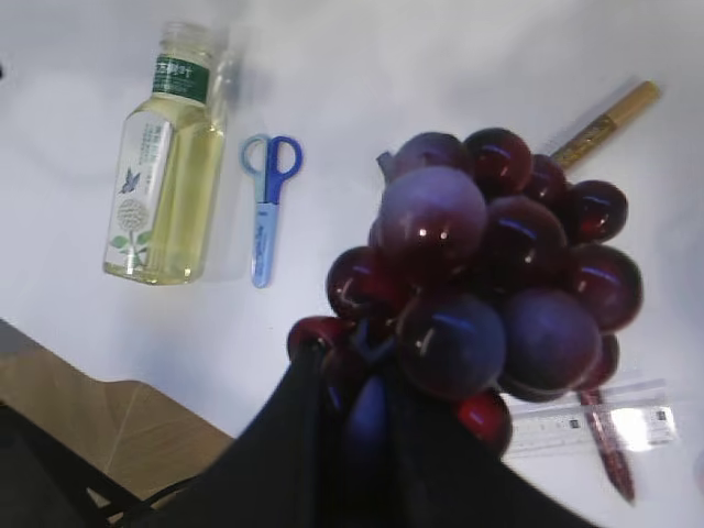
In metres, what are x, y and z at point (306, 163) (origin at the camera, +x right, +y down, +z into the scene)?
(-0.038, -0.063, 0.430)

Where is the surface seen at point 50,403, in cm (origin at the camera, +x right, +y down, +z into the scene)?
(-90.2, 47.6, 161.4)

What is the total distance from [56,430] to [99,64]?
1.46 metres

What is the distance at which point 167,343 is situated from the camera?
473mm

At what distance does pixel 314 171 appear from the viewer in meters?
0.43

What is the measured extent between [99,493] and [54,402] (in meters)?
1.25

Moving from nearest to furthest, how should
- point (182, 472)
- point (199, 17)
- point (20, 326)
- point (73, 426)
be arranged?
point (199, 17) → point (20, 326) → point (182, 472) → point (73, 426)

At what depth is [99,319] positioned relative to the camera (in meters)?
0.50

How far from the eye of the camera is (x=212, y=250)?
1.505ft

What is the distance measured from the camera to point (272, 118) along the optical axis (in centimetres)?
44.2

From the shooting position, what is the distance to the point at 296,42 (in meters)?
0.43

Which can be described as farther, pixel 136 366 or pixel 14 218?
pixel 14 218

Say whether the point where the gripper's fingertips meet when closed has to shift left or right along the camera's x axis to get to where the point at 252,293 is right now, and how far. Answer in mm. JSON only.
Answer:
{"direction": "left", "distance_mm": 83}

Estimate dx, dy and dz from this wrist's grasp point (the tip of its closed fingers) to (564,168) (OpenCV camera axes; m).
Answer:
(0.140, -0.074, 0.235)

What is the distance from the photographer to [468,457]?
0.243 ft

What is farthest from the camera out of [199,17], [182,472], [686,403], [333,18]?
[182,472]

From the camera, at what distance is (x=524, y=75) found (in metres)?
0.37

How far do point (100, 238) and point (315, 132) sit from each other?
0.762 feet

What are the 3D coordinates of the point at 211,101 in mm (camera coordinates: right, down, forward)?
(-119, -118, 454)

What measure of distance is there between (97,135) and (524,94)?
380mm

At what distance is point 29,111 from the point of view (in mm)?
537

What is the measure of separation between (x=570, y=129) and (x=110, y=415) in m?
1.53

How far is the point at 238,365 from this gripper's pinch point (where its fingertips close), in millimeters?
348

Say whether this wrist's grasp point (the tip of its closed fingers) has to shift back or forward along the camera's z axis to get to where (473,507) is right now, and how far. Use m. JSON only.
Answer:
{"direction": "back", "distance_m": 0.059}

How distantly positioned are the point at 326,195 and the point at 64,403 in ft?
4.99

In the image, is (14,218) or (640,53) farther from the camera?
(14,218)

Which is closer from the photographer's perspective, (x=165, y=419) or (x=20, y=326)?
(x=20, y=326)
